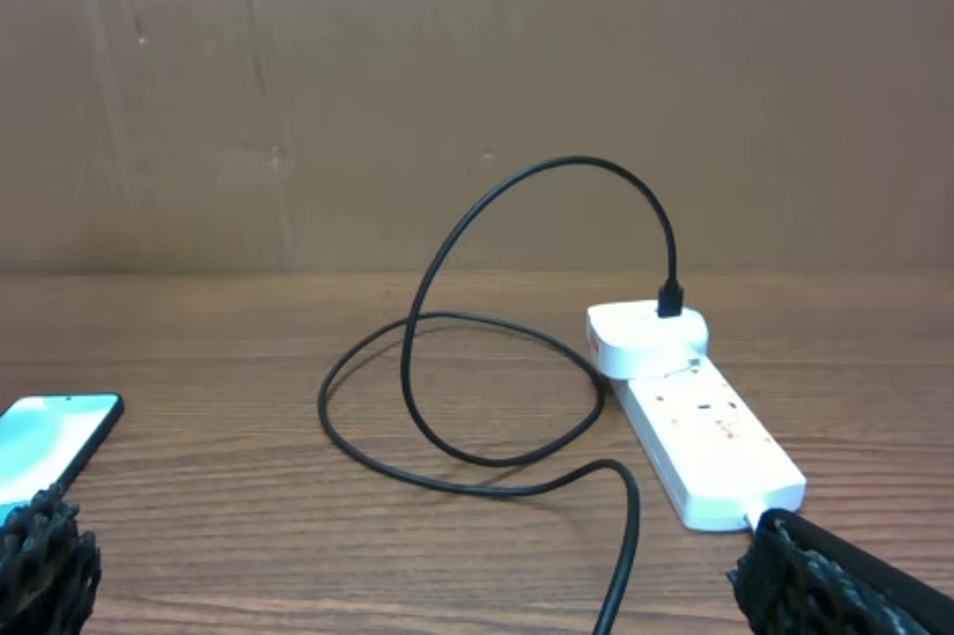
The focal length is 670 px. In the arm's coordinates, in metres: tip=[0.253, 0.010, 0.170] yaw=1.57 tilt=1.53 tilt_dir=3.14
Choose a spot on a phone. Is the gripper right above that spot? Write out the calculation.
Phone: at (29, 454)
Going straight down, the gripper lands: below the image
Error right in the image: about -0.245 m
Error up in the image: about 0.237 m
Image right, in the arm's axes = (cos(yaw), sin(yaw)) = (cos(1.57), sin(1.57)) = (0.001, 1.000)
Image up, in the arm's axes = (-sin(yaw), cos(yaw)) = (-1.000, 0.001)
Move = error right * image right + error up * image up = -0.245 * (0.001, 1.000) + 0.237 * (-1.000, 0.001) = (-0.237, -0.245) m
New position = tip + move = (0.253, 0.010) + (-0.237, -0.245) = (0.016, -0.235) m
Distance to move = sqrt((-0.237)^2 + (-0.245)^2) = 0.341 m
Lined up (within 0.02 m)? 0.341 >= 0.02, so no
